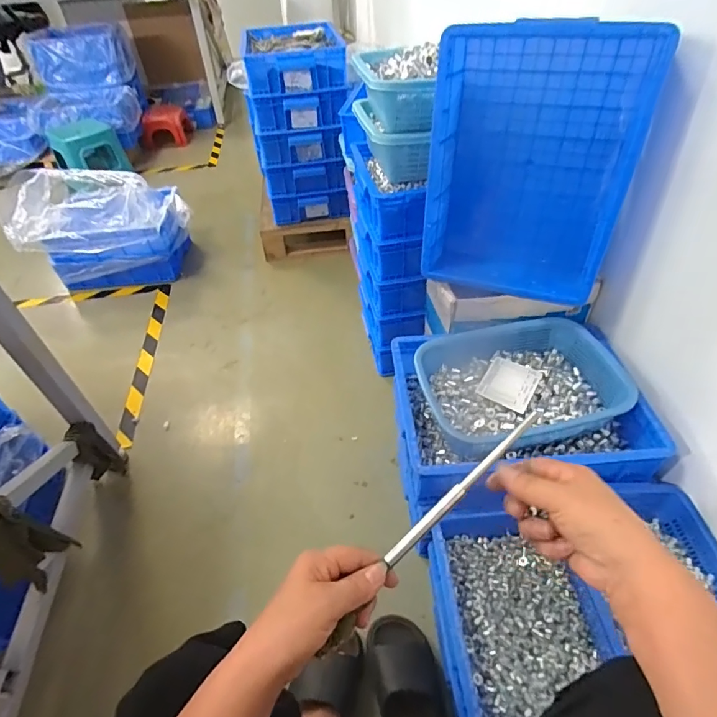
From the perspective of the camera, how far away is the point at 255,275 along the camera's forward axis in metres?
1.61

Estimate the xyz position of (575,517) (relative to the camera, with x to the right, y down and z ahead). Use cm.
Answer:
(15.9, 11.7, 32.7)

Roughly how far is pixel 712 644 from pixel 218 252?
1.97m

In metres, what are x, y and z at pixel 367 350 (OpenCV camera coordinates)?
(0.026, -0.024, 1.297)

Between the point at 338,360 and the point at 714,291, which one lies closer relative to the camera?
the point at 714,291

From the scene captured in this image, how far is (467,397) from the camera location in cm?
81.9

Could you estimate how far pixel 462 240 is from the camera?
886 millimetres

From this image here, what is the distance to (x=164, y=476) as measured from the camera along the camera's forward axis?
3.375 feet

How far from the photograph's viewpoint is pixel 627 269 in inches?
31.52

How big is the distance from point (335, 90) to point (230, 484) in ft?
3.92

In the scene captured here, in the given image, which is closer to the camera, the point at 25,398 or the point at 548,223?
the point at 548,223

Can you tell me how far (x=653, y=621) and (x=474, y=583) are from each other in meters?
0.48

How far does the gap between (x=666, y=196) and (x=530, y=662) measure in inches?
28.58

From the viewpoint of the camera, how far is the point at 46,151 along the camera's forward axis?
7.050 feet

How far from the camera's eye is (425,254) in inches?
34.34

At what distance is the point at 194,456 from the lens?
1075 millimetres

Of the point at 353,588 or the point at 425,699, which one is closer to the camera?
the point at 353,588

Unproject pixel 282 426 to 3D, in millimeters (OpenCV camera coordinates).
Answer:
(-197, 176, 1154)

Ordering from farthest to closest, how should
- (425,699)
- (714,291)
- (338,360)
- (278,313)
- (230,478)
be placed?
(278,313)
(338,360)
(230,478)
(425,699)
(714,291)

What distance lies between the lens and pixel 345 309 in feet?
4.68

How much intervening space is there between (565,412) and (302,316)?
87.8cm

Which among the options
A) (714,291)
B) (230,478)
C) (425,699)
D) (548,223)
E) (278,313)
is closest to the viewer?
(714,291)

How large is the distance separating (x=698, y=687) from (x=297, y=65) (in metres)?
1.52
